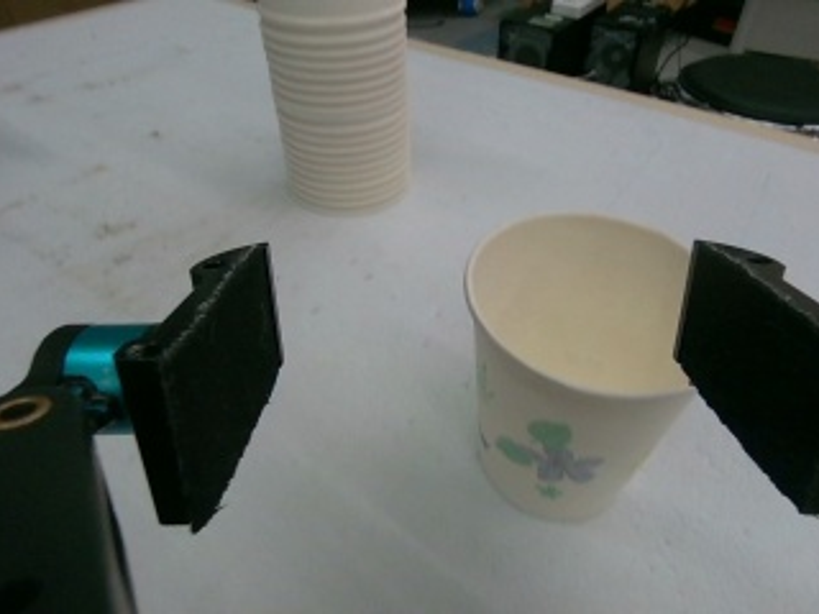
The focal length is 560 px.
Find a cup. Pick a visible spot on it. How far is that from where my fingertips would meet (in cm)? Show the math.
Where the fingertips would meet: at (478, 338), depth ≈ 11.2 cm
Cup: at (577, 275), depth ≈ 18.3 cm
Forward = object depth − fingertip depth = 18.3 − 11.2 = 7.1 cm
Right of the fingertips ≈ 3.8 cm
Down from the fingertips ≈ -1.7 cm
Distance = √(forward² + right² + down²) = √(7.1² + 3.8² + (-1.7)²) = 8.2 cm
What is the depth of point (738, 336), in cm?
9.1
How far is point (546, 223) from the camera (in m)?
0.17
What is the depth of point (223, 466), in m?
0.08
